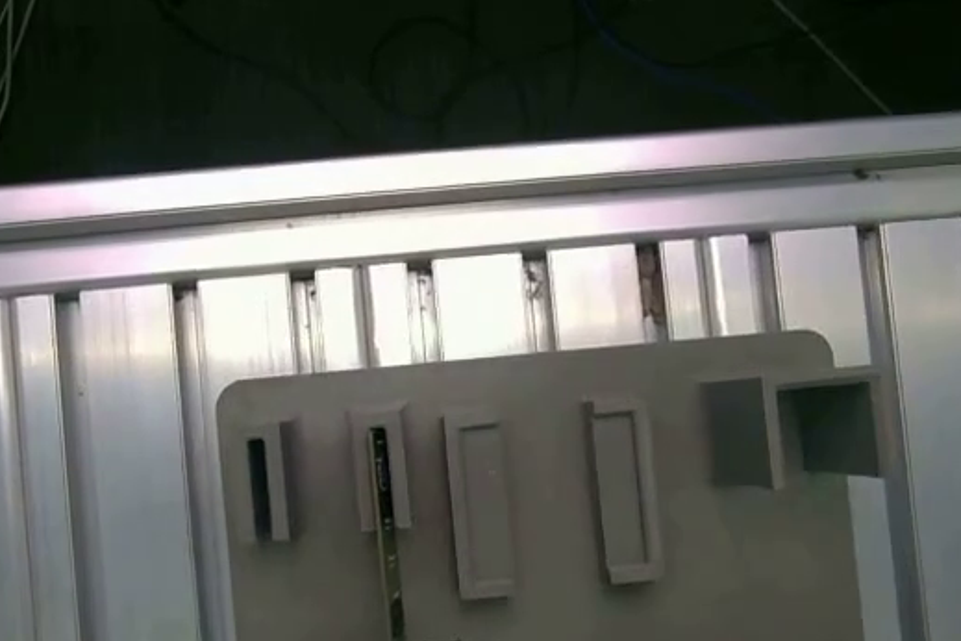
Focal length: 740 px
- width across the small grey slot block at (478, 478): 18 mm
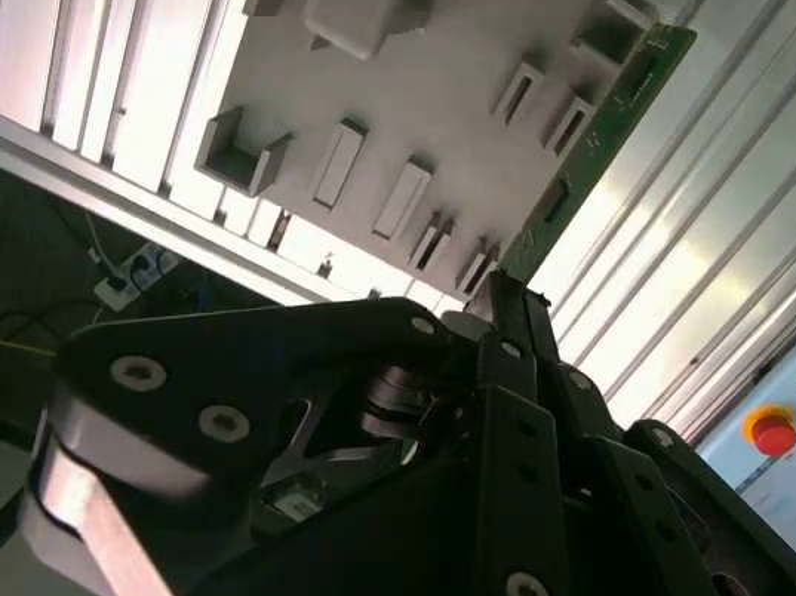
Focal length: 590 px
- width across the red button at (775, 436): 27 mm
